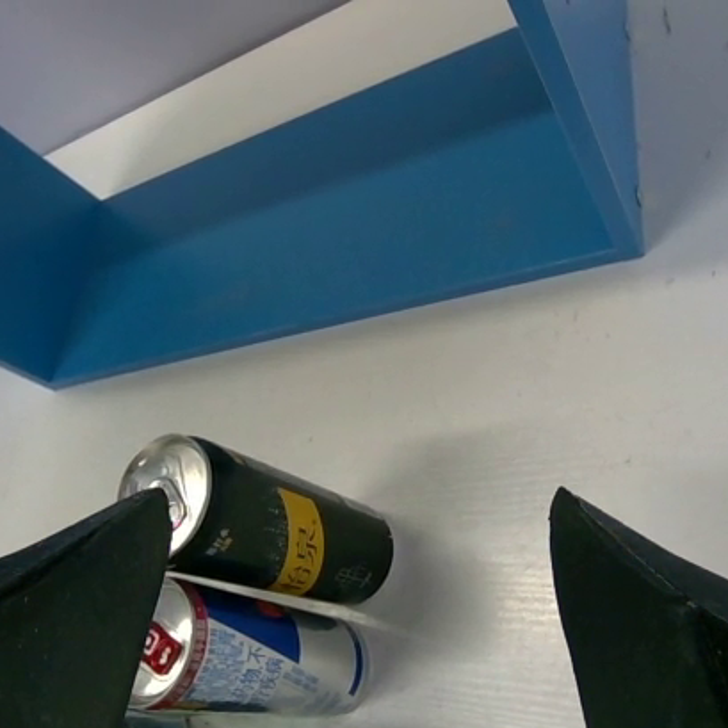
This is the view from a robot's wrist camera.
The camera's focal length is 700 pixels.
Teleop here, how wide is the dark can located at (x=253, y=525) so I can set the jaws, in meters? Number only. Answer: 0.051
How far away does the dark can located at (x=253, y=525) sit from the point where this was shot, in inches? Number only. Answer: 11.4
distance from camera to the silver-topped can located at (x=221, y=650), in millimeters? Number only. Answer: 281
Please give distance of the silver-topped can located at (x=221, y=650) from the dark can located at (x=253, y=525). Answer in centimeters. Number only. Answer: 5.1
